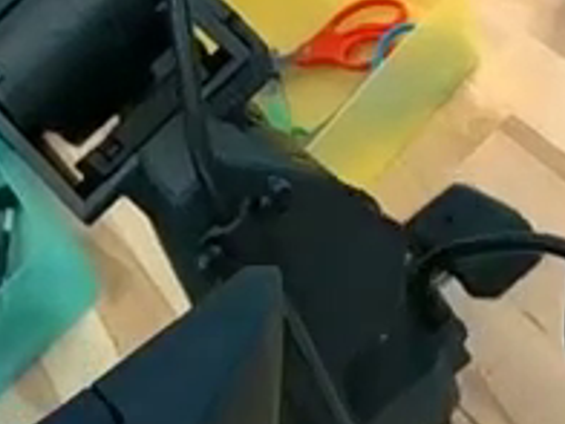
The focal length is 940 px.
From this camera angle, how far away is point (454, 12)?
0.505 metres

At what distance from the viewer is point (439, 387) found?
32.0 centimetres

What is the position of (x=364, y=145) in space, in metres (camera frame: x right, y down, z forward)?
(0.046, -0.037, 0.521)

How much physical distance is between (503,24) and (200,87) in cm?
31.6

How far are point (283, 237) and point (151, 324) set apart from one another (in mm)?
328

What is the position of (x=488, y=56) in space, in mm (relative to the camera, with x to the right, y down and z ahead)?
(122, -92, 545)

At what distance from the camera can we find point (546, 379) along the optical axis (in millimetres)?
439

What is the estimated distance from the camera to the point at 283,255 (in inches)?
10.59

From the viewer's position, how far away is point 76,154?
0.316 metres

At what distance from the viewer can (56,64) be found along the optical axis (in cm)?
30.1

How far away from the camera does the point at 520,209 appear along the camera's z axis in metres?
0.488

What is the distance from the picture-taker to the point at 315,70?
607 millimetres

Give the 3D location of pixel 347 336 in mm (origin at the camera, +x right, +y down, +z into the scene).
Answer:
(20, 38, 290)

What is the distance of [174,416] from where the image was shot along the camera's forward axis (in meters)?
0.071
